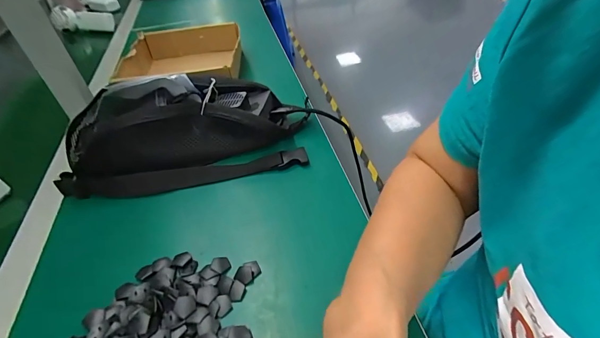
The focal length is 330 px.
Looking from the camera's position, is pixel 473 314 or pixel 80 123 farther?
pixel 80 123

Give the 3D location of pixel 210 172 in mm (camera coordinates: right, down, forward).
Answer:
(-114, 5, 421)

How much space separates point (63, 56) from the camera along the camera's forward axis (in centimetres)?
51.3

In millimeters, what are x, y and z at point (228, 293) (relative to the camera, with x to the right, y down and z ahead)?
(-66, 114, 306)

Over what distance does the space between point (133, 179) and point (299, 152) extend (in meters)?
0.207

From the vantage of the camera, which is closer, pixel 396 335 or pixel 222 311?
pixel 396 335

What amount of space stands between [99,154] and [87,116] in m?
0.072

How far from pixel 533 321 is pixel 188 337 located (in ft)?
0.818

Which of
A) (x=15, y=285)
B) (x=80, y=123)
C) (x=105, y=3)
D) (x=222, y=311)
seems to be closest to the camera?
(x=222, y=311)

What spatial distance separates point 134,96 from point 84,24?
25.15 inches

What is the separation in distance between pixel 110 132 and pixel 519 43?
15.81 inches

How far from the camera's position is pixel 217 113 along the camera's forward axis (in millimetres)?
415

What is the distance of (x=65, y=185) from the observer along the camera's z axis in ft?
1.340

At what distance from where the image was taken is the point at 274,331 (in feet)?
0.906

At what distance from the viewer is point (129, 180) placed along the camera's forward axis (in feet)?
1.330

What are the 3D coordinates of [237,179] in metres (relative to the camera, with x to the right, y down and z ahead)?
(-0.079, 0.013, 0.415)

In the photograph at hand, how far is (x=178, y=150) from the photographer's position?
16.53 inches

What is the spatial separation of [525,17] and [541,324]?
0.558 feet

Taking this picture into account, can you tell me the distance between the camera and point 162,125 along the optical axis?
0.402m

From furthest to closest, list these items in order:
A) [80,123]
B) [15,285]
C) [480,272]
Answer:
[80,123] → [15,285] → [480,272]

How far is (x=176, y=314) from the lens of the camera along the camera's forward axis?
28.8cm

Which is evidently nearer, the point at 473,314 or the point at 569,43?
the point at 569,43

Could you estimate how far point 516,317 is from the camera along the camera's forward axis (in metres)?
0.213
